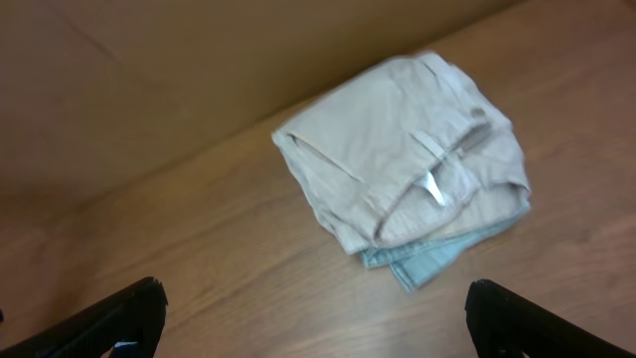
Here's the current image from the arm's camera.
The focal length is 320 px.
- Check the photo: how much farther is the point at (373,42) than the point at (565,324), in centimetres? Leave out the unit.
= 45.9
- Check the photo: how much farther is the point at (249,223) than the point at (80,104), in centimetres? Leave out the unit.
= 10.3
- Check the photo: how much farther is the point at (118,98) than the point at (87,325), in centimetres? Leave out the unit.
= 37.4
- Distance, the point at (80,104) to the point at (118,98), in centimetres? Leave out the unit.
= 4.6
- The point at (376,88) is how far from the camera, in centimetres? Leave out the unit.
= 44.3
